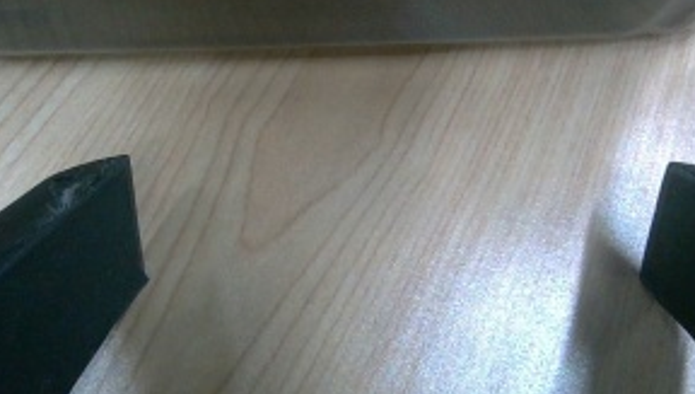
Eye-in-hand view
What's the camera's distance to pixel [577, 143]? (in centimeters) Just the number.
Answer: 11.0
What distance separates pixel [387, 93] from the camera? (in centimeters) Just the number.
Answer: 11.4
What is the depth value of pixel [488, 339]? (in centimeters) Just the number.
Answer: 9.5
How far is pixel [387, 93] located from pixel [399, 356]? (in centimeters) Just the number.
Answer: 5.4
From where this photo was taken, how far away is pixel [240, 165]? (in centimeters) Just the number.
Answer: 10.6
